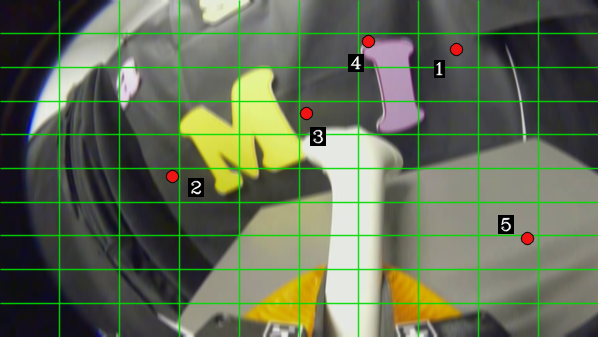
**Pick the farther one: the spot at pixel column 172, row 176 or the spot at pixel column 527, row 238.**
the spot at pixel column 172, row 176

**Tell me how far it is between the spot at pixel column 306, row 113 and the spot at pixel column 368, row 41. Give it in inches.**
about 10.6 inches

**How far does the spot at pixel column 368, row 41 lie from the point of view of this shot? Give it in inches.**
about 17.4 inches

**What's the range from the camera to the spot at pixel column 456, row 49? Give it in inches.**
about 14.2 inches

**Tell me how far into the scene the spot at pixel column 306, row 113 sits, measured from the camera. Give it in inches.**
about 22.1 inches

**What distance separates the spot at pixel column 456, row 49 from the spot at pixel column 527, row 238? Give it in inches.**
about 21.4 inches

